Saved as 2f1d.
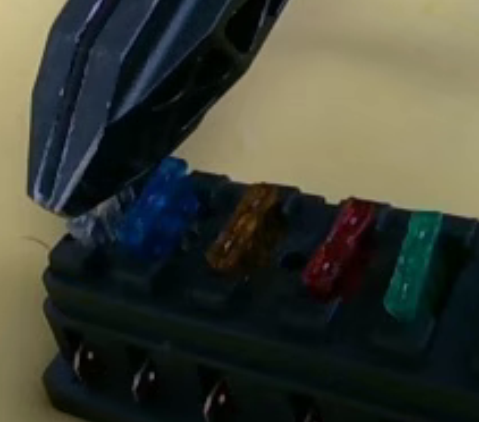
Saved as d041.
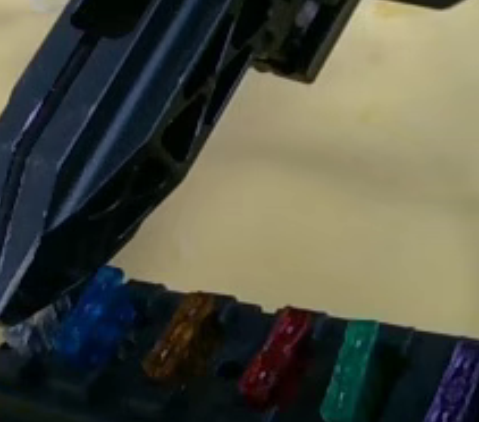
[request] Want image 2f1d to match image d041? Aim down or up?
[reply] Up.
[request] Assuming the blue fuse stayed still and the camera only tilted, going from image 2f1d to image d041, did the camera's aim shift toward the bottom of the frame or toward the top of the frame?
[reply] Toward the top of the frame.
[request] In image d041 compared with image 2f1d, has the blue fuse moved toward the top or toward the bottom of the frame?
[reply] Toward the bottom.
